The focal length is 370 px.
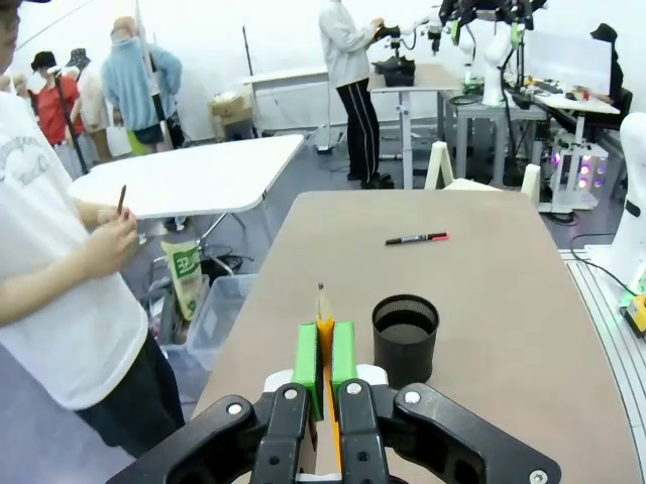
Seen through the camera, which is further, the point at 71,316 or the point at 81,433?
the point at 81,433

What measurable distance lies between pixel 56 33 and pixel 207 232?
452.9 cm

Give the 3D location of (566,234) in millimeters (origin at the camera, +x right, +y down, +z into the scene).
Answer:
(1628, -112, 2115)

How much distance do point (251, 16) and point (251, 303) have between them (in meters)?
3.953

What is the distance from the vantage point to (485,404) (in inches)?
16.47

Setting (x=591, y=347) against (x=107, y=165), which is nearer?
(x=591, y=347)

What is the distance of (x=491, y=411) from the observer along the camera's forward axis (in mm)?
408

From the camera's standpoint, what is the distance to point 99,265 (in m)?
0.486

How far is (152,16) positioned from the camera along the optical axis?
347.2cm

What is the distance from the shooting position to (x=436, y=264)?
66.0cm

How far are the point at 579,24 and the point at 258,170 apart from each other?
3.910 meters

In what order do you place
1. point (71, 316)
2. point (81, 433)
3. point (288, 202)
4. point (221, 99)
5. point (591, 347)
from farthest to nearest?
1. point (221, 99)
2. point (288, 202)
3. point (81, 433)
4. point (71, 316)
5. point (591, 347)

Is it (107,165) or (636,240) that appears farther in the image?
(107,165)

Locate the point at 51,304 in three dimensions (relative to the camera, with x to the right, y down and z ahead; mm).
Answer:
(-418, 81, 443)

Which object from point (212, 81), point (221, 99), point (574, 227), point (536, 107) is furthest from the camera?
point (212, 81)

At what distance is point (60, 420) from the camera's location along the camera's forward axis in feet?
4.643

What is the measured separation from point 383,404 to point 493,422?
1.284 feet

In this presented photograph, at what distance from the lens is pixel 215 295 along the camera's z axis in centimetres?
192.0

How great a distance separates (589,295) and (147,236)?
2.884m

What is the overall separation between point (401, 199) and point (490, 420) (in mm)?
588

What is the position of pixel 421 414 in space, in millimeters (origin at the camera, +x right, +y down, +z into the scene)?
(26, 45, 91)

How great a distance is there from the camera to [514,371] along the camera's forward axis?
449mm

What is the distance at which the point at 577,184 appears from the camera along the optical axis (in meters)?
2.239
